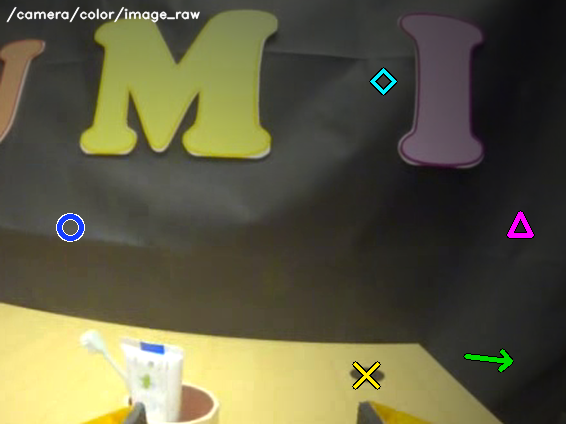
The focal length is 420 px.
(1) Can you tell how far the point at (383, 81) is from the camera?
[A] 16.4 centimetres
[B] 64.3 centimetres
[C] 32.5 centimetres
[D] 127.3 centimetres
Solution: B
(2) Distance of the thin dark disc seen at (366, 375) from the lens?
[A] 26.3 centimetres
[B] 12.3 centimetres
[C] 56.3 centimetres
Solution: C
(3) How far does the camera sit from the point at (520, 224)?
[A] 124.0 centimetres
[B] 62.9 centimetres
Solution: B
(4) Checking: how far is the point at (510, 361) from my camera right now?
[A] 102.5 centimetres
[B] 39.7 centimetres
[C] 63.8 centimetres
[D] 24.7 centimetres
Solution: C
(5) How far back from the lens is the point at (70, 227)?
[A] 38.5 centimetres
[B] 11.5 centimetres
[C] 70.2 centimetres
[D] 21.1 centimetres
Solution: C
